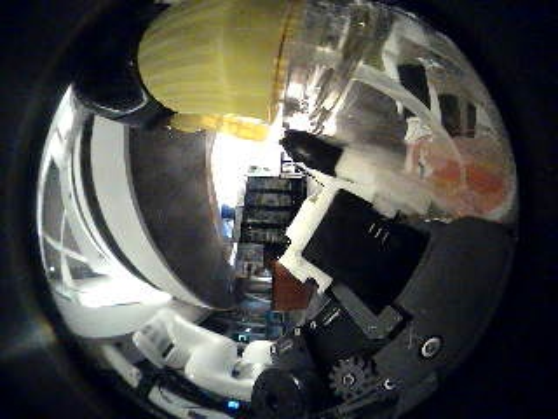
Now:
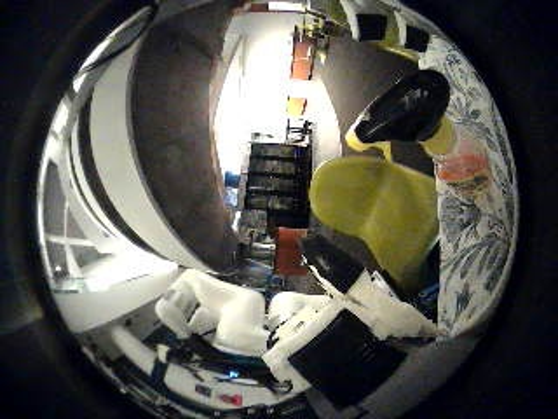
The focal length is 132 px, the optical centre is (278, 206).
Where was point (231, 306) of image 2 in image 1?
[199, 350]
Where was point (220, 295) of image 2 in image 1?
[191, 339]
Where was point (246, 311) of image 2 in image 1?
[214, 357]
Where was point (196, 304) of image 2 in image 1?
[170, 343]
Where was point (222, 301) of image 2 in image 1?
[192, 344]
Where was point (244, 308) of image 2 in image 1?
[213, 353]
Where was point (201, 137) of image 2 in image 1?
[197, 170]
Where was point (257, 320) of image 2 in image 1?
[226, 367]
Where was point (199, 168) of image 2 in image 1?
[195, 201]
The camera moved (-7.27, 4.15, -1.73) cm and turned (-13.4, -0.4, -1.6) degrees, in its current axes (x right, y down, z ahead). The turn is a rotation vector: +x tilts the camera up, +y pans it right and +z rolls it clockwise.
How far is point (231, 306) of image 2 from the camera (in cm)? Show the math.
Same point in image 1: (199, 350)
Lens distortion: too large to triangulate
Depth by eye ≈ 24.2 cm
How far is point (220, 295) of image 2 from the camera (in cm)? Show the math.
Same point in image 1: (191, 339)
Lens distortion: too large to triangulate
Depth by eye ≈ 25.9 cm
